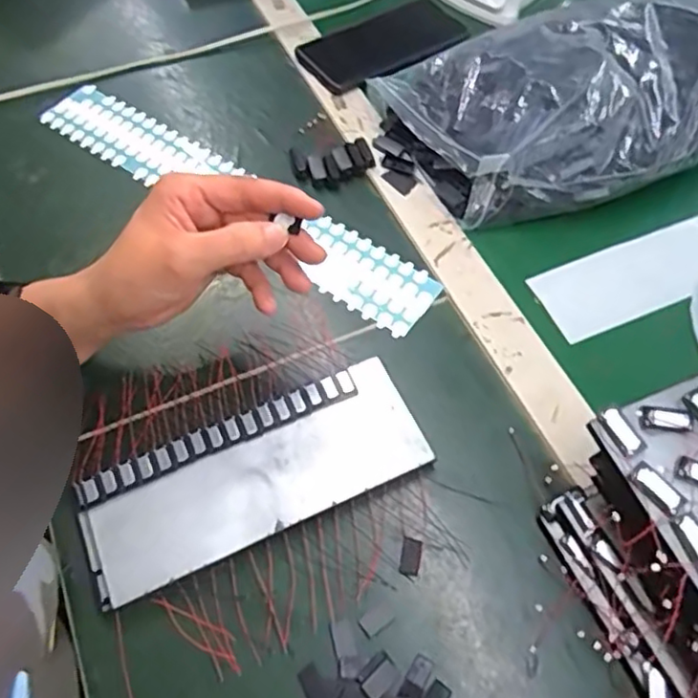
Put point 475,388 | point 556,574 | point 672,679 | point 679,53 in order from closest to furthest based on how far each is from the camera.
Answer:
point 672,679
point 556,574
point 475,388
point 679,53

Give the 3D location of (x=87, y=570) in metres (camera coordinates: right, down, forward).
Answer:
(-0.150, 0.127, 0.365)

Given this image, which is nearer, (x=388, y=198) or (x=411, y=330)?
(x=411, y=330)

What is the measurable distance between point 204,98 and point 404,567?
0.45 m

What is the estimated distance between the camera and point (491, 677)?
1.116ft

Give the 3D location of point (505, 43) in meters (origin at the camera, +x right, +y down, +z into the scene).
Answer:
(0.129, -0.253, 0.527)

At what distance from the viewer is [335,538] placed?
1.219ft

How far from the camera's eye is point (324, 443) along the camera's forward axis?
0.40m

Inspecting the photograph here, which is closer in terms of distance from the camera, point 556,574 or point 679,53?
point 556,574

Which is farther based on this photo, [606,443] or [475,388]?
[475,388]

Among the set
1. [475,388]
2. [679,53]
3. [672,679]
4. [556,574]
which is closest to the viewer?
[672,679]

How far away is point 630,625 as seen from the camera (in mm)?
344

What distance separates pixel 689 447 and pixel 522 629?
0.439 feet

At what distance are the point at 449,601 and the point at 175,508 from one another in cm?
16.8

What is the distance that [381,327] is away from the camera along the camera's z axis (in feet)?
1.50

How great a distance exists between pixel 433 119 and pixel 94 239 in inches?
11.62

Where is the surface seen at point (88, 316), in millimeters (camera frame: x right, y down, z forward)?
(-151, -19, 369)

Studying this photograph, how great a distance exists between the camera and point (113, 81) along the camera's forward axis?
23.06 inches

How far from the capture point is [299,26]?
0.63 meters

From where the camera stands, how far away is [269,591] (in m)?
0.36

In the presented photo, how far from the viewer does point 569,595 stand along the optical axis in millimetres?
359

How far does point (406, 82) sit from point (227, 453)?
0.36m

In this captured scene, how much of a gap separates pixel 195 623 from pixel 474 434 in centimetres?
20.1
